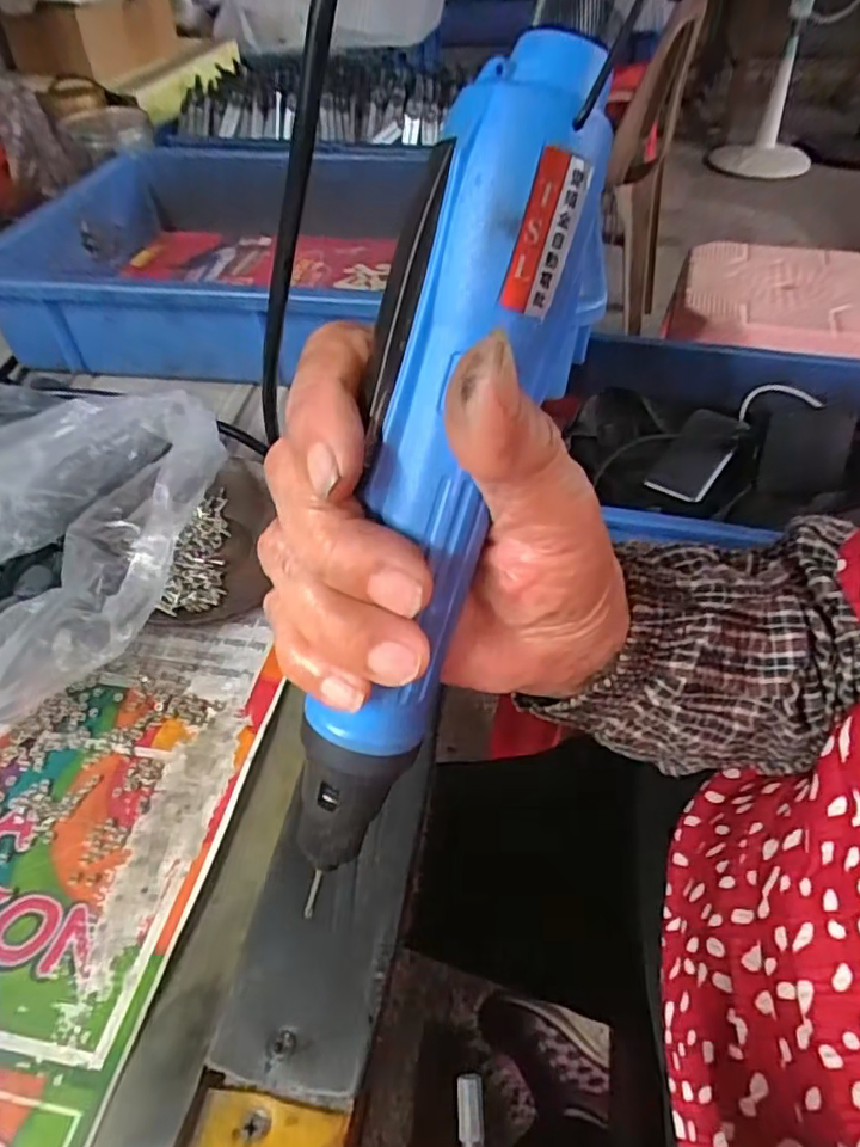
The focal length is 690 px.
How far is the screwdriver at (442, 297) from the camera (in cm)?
16.9
